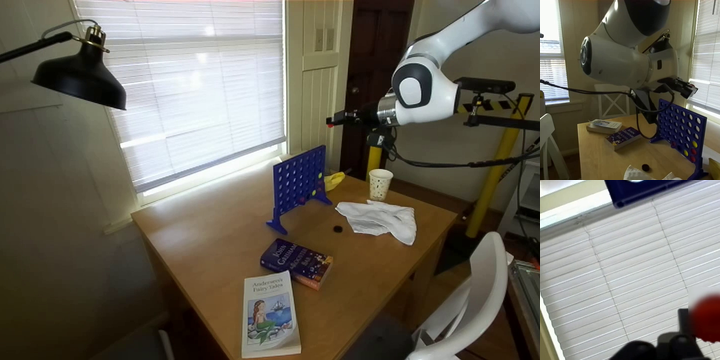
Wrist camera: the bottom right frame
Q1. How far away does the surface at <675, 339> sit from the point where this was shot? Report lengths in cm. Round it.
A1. 12 cm

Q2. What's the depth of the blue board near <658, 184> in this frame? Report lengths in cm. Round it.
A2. 21 cm

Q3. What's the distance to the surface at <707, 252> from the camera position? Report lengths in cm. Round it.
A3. 73 cm

